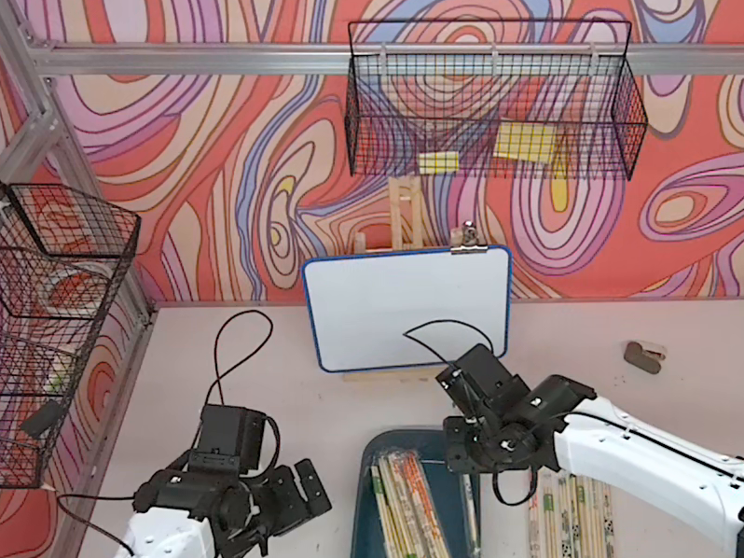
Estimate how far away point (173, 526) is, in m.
0.548
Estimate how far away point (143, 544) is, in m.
0.531
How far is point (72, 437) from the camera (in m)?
1.051
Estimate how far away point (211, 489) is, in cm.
59.2
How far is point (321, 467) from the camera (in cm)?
101.5
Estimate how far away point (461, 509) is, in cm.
85.9
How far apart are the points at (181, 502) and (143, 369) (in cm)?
64.1
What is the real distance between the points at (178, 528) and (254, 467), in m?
0.145
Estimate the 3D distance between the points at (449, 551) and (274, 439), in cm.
32.8
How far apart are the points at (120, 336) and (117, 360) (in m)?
0.047
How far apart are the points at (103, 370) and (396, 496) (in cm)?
56.5
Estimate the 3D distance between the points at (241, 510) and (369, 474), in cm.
35.3
